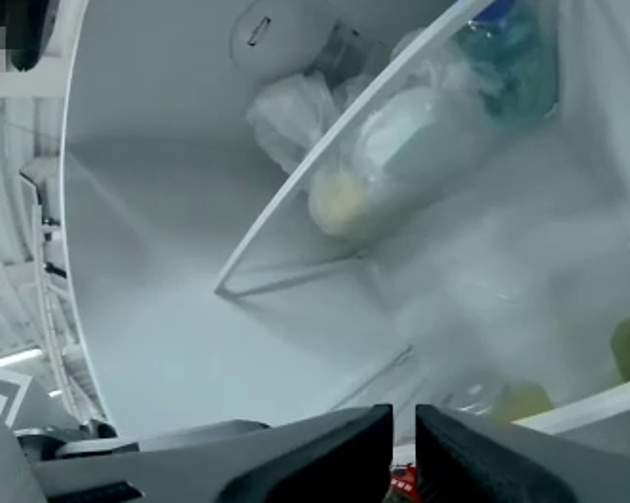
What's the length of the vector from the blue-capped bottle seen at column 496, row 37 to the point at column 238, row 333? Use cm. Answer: 37.6
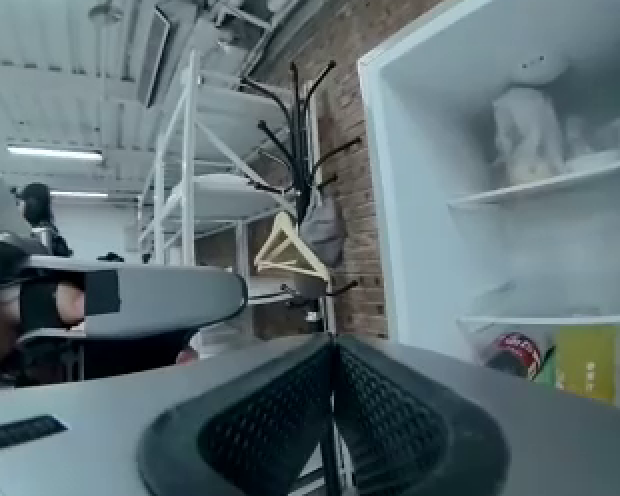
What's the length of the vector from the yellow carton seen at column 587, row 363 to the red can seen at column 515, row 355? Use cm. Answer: 12.9
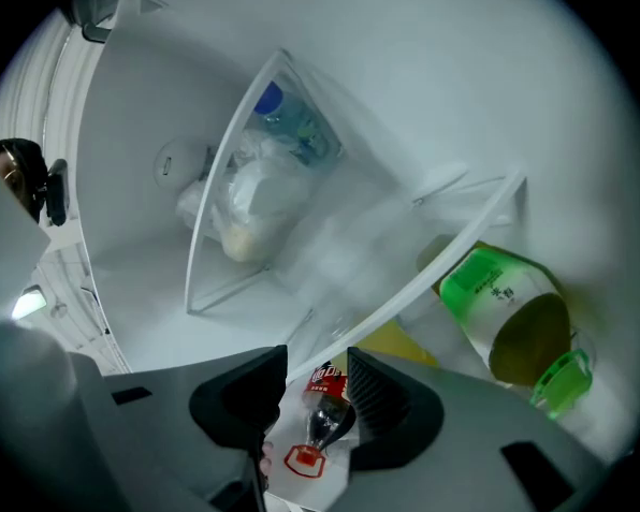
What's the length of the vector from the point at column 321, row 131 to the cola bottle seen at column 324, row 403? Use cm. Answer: 43.9
